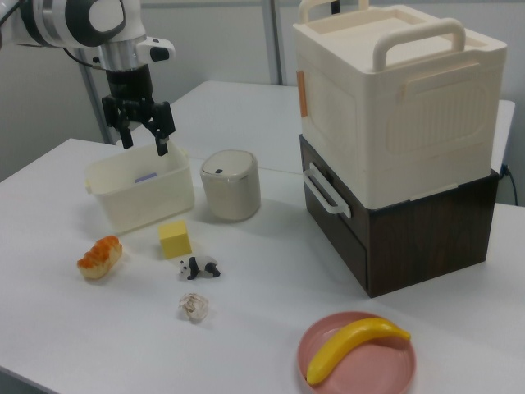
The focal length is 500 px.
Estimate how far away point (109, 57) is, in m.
0.835
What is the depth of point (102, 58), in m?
0.844
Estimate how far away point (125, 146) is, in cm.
97.9
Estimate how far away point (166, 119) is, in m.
0.899
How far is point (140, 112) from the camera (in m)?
0.906
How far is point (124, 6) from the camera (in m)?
0.799
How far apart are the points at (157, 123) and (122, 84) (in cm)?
9.6
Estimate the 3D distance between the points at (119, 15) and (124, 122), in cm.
22.7
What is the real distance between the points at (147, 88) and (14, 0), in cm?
24.0
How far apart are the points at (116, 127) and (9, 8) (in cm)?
27.8
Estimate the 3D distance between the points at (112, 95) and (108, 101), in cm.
5.4
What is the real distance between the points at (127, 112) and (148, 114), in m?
0.047
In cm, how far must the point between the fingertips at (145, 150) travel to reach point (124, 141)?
4.6
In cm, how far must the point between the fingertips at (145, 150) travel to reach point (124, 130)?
5.7
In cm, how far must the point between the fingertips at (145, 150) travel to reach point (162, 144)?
5.9
